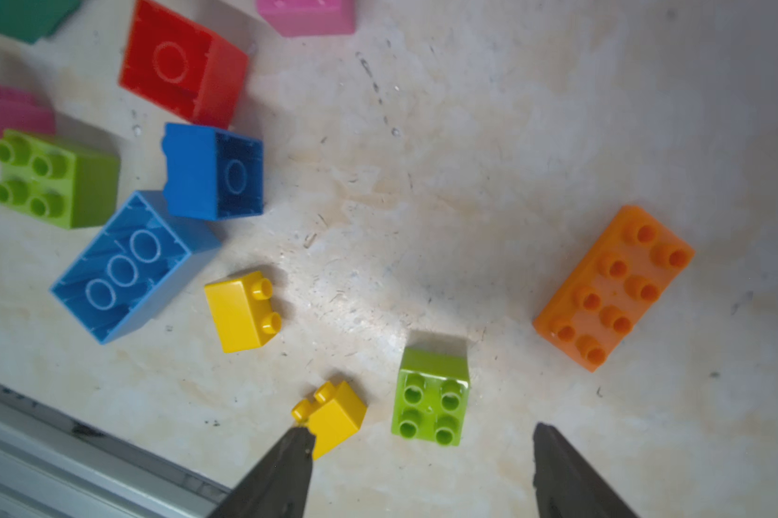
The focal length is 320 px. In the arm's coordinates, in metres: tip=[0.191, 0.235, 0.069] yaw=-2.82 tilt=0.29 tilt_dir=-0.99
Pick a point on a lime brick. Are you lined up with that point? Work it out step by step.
Lime brick: at (430, 396)
Going straight down, the gripper lands at: (433, 355)
Gap right in the picture ≈ -0.001 m
Gap up in the picture ≈ -0.015 m
Picture right, in the arm's axes = (cos(yaw), sin(yaw)) = (cos(-2.82), sin(-2.82)) = (-0.949, -0.316)
Picture up, in the arm's axes = (-sin(yaw), cos(yaw)) = (0.316, -0.949)
Move = gap right × picture right + gap up × picture up = -0.001 × (-0.949, -0.316) + (-0.015) × (0.316, -0.949) = (-0.004, 0.015) m
New position = tip + move = (0.191, 0.235) + (-0.004, 0.015) = (0.187, 0.250) m
Length of the move = √((-0.004)² + 0.015²) = 0.016 m
Lined up (within 0.02 m)? 0.016 < 0.02, so yes
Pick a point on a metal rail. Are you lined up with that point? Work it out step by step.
Metal rail: at (52, 467)
Going straight down, the gripper lands at: (433, 355)
Gap right in the picture ≈ -0.224 m
Gap up in the picture ≈ -0.084 m
Picture right, in the arm's axes = (cos(yaw), sin(yaw)) = (cos(-2.82), sin(-2.82)) = (-0.949, -0.316)
Picture up, in the arm's axes = (-sin(yaw), cos(yaw)) = (0.316, -0.949)
Move = gap right × picture right + gap up × picture up = -0.224 × (-0.949, -0.316) + (-0.084) × (0.316, -0.949) = (0.186, 0.150) m
New position = tip + move = (0.191, 0.235) + (0.186, 0.150) = (0.377, 0.385) m
Length of the move = √(0.186² + 0.150²) = 0.239 m
Lined up (within 0.02 m)? 0.239 ≥ 0.02, so no
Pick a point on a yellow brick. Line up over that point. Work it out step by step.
Yellow brick: at (331, 416)
Going straight down, the gripper lands at: (433, 355)
Gap right in the picture ≈ -0.047 m
Gap up in the picture ≈ -0.031 m
Picture right, in the arm's axes = (cos(yaw), sin(yaw)) = (cos(-2.82), sin(-2.82)) = (-0.949, -0.316)
Picture up, in the arm's axes = (-sin(yaw), cos(yaw)) = (0.316, -0.949)
Move = gap right × picture right + gap up × picture up = -0.047 × (-0.949, -0.316) + (-0.031) × (0.316, -0.949) = (0.035, 0.044) m
New position = tip + move = (0.191, 0.235) + (0.035, 0.044) = (0.226, 0.279) m
Length of the move = √(0.035² + 0.044²) = 0.056 m
Lined up to begin with (within 0.02 m)? 0.056 ≥ 0.02, so no
